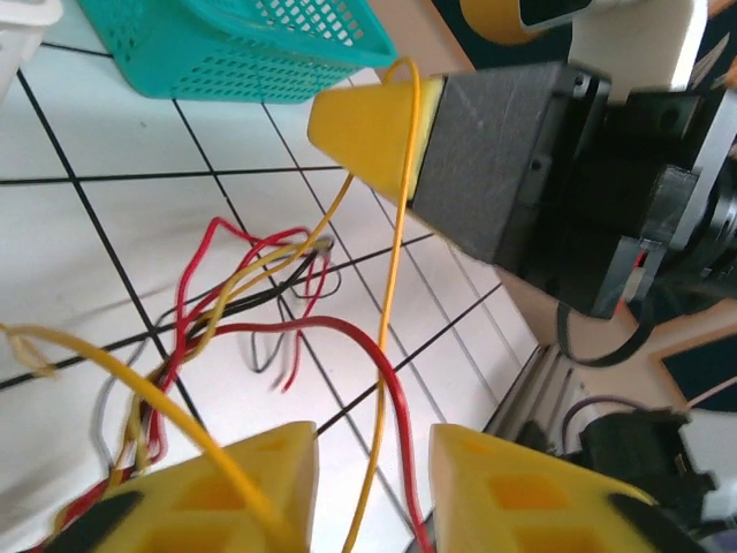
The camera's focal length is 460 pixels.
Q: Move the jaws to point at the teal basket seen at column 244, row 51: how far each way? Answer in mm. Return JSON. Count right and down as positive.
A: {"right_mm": -85, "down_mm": -74}
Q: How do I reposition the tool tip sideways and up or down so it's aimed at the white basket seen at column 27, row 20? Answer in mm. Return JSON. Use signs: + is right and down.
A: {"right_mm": -142, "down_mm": -85}
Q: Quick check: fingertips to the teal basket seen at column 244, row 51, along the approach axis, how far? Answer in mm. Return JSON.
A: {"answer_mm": 271}
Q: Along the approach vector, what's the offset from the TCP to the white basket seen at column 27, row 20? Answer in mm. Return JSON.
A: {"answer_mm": 145}
